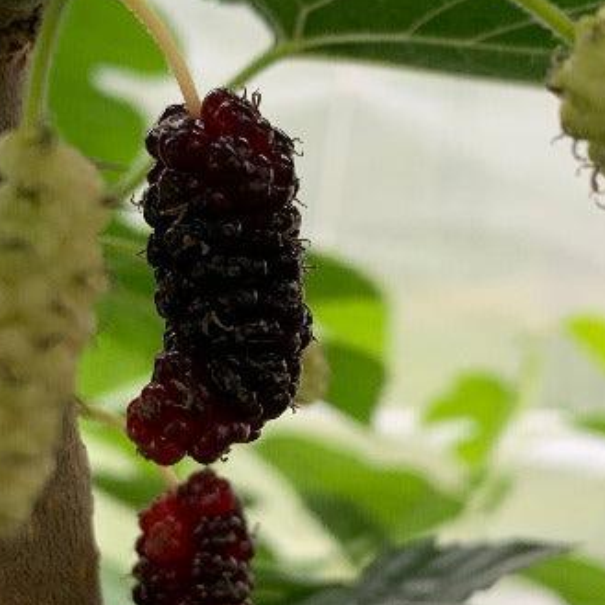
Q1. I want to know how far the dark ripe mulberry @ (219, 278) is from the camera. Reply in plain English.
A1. That's 210 mm.

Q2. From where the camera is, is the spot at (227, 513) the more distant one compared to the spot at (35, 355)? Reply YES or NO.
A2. YES

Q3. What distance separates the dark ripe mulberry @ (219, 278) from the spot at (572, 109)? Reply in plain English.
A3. It comes to 40 mm.

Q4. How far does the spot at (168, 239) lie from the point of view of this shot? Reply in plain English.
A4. 215 mm or so.

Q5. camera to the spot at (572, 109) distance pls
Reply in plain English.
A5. 180 mm or so.

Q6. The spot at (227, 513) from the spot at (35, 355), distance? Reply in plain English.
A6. They're about 86 mm apart.

